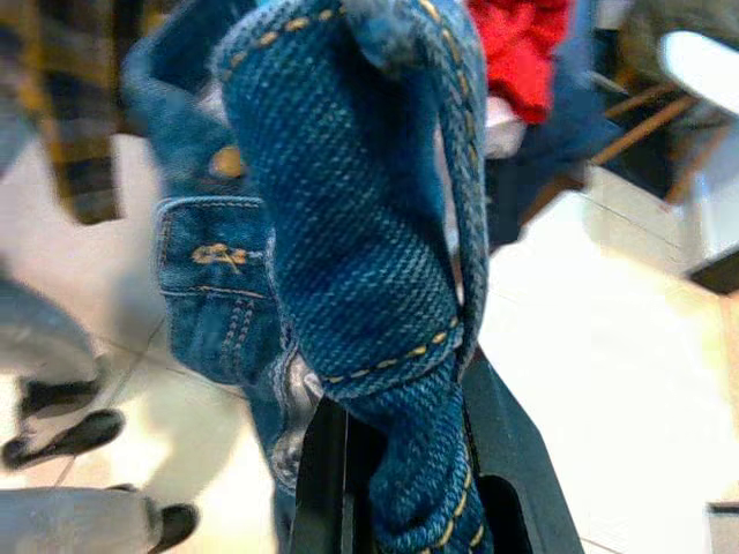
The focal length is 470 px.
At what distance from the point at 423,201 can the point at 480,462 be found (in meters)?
0.037

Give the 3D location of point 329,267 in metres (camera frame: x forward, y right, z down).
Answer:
(0.062, -0.005, 0.000)

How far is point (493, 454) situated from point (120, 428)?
909 millimetres

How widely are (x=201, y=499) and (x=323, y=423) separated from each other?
0.881 metres

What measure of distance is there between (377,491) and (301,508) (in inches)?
0.46

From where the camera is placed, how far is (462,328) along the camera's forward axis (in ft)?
0.218

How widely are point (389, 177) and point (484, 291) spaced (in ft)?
0.070

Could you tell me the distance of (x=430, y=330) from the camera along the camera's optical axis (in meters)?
0.063

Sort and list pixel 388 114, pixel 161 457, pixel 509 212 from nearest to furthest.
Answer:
pixel 388 114, pixel 509 212, pixel 161 457

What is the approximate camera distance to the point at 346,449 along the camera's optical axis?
68 millimetres

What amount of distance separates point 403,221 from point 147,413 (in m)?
0.925

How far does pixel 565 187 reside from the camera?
55.0cm

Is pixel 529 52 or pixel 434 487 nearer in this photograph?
pixel 434 487

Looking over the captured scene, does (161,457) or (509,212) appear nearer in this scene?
(509,212)

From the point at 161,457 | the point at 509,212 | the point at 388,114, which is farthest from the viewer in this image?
the point at 161,457

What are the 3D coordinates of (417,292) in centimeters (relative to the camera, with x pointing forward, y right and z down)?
(6.2, 0.7, 0.3)

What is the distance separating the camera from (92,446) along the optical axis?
2.536 ft

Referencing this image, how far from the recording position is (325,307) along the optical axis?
0.063 metres

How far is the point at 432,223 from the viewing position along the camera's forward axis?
0.064 meters

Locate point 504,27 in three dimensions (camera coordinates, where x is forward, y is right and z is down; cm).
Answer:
(52.2, 15.2, -27.1)

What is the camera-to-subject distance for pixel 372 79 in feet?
0.192

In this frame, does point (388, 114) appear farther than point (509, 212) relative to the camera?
No

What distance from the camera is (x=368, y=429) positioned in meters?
0.067
